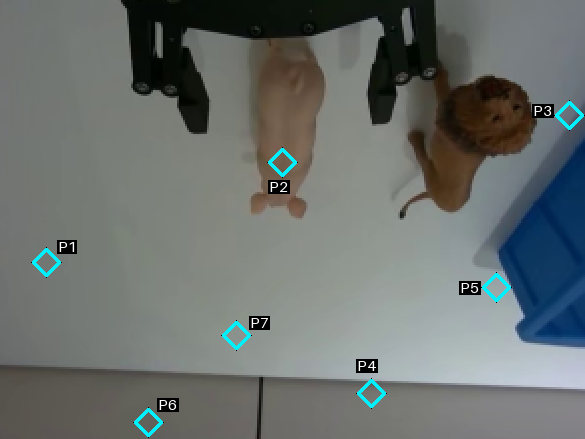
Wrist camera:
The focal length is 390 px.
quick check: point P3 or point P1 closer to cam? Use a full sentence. When point P3 and point P1 are compared by distance to the camera, the closer is point P3.
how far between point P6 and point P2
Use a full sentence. The Euclidean distance from point P6 to point P2 measures 37.8 cm.
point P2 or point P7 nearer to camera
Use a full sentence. Of point P7 and point P2, the one nearer the lens is point P2.
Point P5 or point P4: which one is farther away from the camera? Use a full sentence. Between point P5 and point P4, the one lying at greater depth is point P4.
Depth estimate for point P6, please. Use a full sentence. The camera sees point P6 at a depth of 42.2 cm.
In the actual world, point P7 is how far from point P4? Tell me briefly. Point P7 and point P4 are 20.1 cm apart.
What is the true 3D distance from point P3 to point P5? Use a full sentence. As the crow flies, point P3 to point P5 is 17.5 cm.
